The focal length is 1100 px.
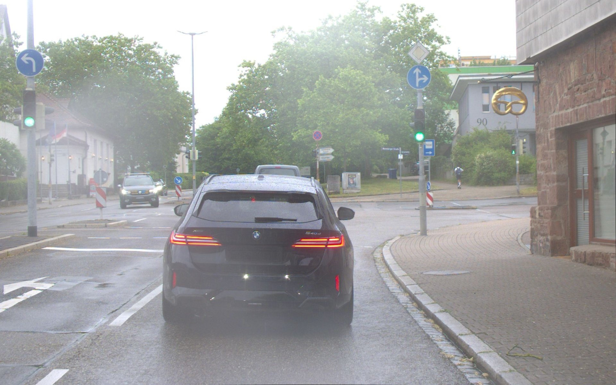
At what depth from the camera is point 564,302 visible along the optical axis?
12.1 m

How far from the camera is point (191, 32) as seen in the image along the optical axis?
224ft

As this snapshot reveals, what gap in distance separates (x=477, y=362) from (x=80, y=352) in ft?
11.0

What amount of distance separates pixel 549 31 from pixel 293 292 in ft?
29.8

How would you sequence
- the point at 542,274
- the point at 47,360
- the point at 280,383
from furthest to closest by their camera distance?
the point at 542,274 → the point at 47,360 → the point at 280,383

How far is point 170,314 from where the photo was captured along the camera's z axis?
10.00 meters

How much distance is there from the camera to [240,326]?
9930mm

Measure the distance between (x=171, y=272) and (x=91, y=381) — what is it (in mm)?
1985

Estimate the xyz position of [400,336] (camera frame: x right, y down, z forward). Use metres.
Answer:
(0.86, 1.33, 9.98)

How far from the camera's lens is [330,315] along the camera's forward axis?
9889 millimetres

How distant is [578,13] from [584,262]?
363cm

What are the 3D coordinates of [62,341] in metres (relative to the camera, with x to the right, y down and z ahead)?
(-2.18, 1.36, 9.83)

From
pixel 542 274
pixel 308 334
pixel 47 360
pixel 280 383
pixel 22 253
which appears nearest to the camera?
pixel 280 383

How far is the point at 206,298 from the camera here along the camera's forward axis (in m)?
9.87

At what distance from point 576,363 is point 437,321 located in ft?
10.8

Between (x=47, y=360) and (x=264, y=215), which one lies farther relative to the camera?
(x=264, y=215)

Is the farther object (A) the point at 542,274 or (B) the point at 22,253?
(B) the point at 22,253

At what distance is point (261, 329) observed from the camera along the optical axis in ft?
32.5

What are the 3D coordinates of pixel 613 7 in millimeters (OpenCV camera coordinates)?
(3999, -2337, 14271)

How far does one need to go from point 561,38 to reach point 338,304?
27.7 feet

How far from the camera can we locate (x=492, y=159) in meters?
75.1

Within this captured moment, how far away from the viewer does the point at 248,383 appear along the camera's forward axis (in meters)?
8.05

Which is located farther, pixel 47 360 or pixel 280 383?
pixel 47 360
